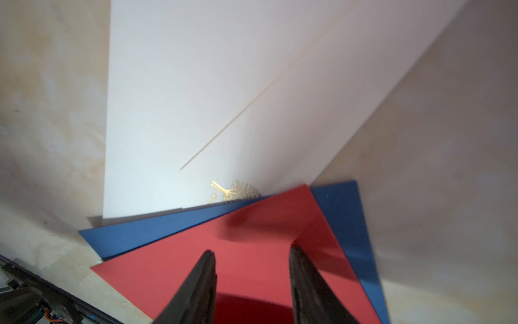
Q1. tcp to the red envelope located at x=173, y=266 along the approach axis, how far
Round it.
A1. 3 centimeters.

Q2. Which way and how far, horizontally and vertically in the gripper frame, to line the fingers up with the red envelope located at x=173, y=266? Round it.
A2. 6 centimeters left, then 5 centimeters down.

